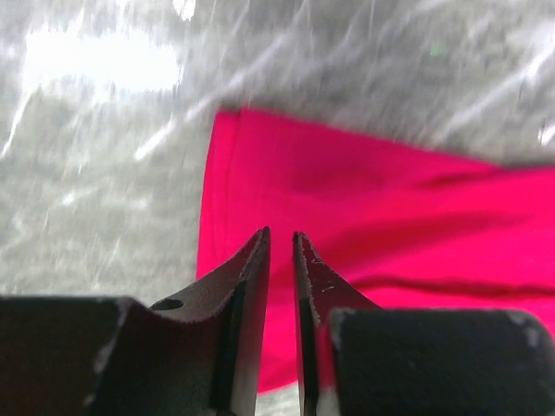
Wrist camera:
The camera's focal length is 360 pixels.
To get my fingers lined up with the red cloth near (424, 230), which way and how far do I move sideways?
(1) 7.6 centimetres to the left
(2) 7.6 centimetres to the right
Answer: (2)
how far do I still have to push forward to be even with the red cloth
(1) 5.5 centimetres
(2) 3.0 centimetres
(3) 1.7 centimetres
Answer: (2)
